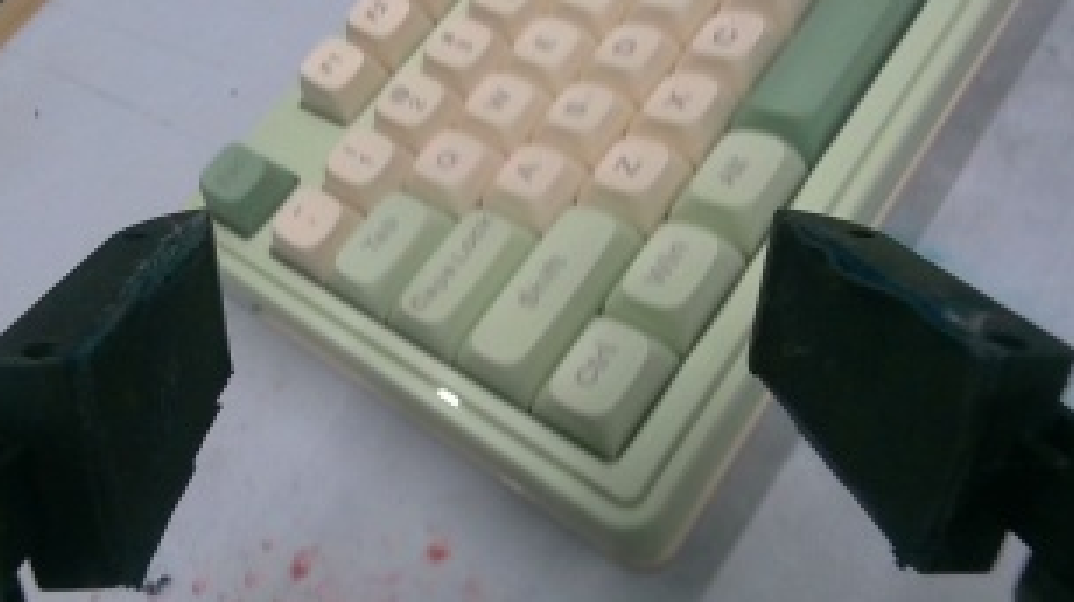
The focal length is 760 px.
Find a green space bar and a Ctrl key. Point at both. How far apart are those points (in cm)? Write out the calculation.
Green space bar: pixel (820, 75), depth ≈ 14.9 cm
Ctrl key: pixel (613, 372), depth ≈ 13.1 cm
Difference across the image ≈ 7.2 cm
Depth difference = 14.9 − 13.1 = 1.8 cm
Distance = √(difference across the image² + depth difference²) = √(7.2² + 1.8²) = 7.4 cm
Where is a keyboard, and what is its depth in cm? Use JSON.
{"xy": [627, 68], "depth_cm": 16.4}
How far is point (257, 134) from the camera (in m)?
0.200
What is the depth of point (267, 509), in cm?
17.7
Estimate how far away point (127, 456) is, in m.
0.078
